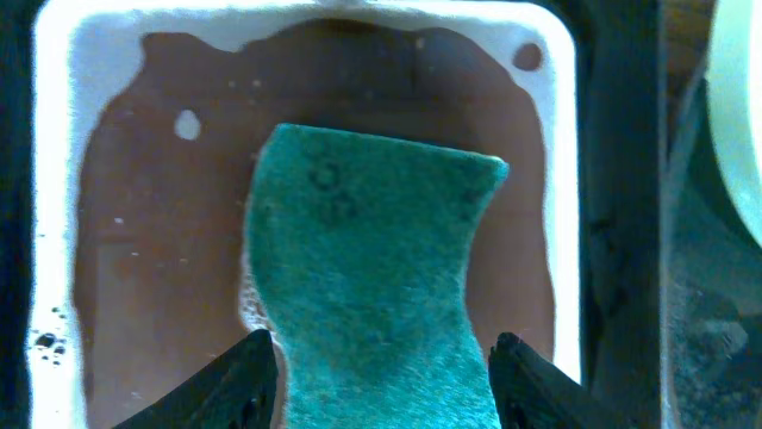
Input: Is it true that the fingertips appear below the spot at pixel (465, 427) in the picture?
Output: no
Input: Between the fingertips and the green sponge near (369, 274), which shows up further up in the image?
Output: the green sponge near (369, 274)
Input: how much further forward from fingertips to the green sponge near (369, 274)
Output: around 1.8 cm
